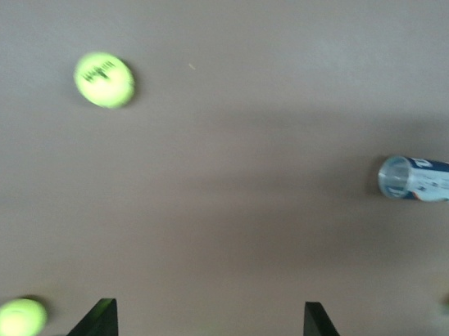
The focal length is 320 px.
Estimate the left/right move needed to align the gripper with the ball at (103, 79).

152 mm to the left

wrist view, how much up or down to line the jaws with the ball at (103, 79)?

193 mm up

